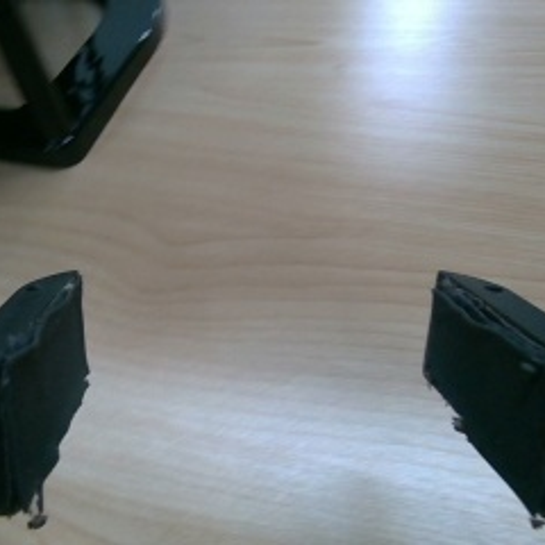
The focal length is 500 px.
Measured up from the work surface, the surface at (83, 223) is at 0 cm.
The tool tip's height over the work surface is 7 cm.
